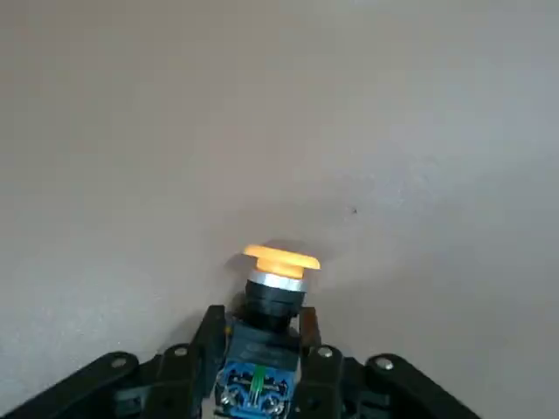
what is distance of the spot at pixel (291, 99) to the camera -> 20.1 cm
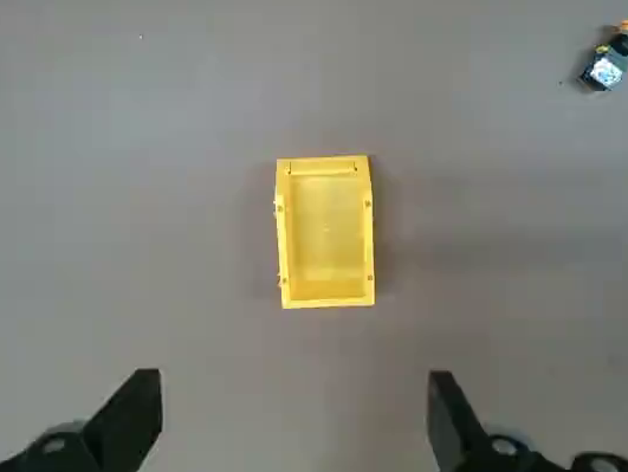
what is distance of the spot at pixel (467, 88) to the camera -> 57.7 cm
